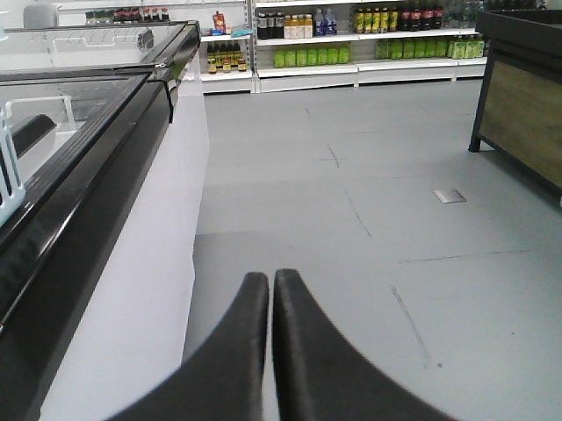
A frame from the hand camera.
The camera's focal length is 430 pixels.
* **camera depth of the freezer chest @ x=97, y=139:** 1.8 ft
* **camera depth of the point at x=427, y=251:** 5.6 ft
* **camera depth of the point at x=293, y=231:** 6.1 ft
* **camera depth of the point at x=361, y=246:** 5.7 ft
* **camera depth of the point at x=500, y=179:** 7.3 ft
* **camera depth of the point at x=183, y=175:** 3.4 ft
